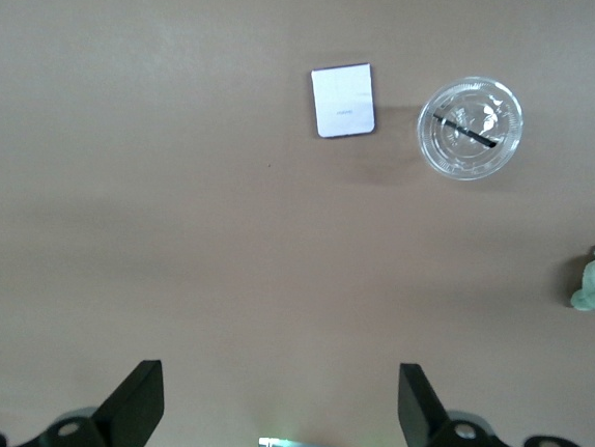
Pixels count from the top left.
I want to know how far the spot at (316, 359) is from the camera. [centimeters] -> about 62.7 cm
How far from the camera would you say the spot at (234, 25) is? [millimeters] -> about 525 mm
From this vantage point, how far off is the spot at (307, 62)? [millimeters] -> about 524 mm
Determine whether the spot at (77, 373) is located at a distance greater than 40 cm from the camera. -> yes
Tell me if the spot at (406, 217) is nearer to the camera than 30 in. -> yes
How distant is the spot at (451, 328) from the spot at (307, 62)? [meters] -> about 0.427 m
